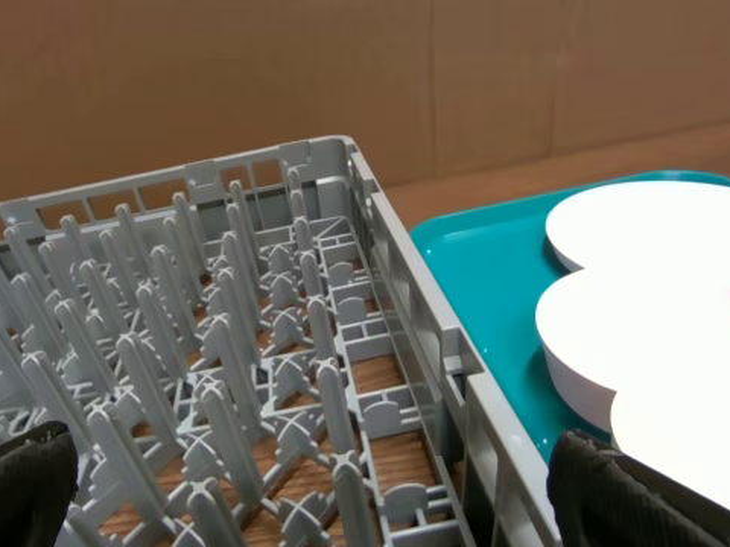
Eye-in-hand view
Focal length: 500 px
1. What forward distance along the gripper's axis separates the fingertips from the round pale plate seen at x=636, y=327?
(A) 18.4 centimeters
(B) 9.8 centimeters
(A)
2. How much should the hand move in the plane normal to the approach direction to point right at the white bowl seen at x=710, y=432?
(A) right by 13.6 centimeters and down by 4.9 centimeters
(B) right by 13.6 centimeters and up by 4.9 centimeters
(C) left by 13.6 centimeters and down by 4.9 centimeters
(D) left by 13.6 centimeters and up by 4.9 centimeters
(A)
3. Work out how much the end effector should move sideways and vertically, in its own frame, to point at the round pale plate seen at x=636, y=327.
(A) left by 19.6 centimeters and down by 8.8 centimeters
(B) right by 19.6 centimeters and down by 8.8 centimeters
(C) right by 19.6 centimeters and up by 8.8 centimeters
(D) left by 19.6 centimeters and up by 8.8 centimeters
(B)
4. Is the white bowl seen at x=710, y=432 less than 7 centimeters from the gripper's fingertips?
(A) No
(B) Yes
(A)
